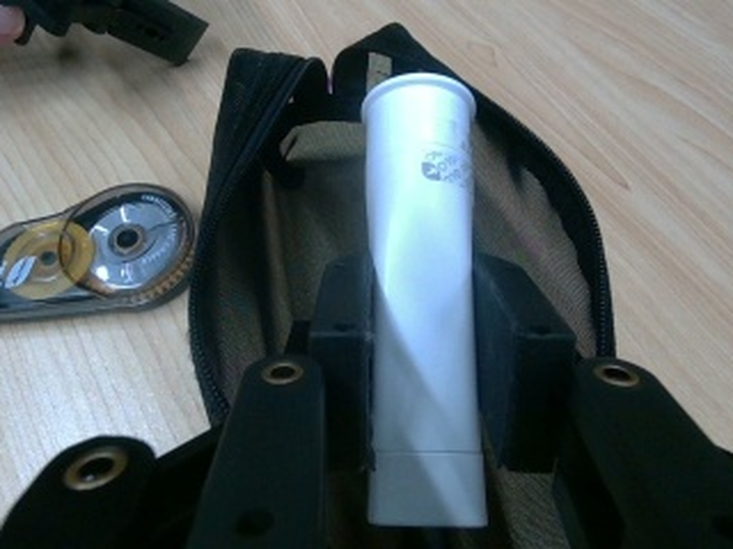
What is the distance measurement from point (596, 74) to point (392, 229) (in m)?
0.21

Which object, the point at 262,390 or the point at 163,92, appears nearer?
the point at 262,390

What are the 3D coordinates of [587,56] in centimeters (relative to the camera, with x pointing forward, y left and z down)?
(26.2, -11.8, -11.6)

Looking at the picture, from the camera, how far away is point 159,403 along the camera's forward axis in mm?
166

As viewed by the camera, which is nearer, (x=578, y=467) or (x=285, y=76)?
(x=578, y=467)

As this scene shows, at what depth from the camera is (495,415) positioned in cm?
8.3

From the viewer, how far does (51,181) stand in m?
0.21

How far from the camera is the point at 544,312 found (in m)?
0.08

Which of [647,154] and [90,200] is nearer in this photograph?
[90,200]

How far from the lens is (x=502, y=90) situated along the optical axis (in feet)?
0.81

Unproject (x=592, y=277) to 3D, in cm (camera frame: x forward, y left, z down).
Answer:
(11.0, -5.0, 0.1)

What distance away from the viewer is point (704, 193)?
0.727 feet

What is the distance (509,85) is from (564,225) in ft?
0.51

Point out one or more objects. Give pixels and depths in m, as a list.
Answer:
- dispenser (58, 257): 0.174 m
- white tube (422, 275): 0.095 m

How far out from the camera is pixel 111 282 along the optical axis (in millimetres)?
172

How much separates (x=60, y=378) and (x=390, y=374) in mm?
134

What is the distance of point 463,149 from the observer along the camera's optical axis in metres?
0.11

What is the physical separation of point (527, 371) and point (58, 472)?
0.207 feet
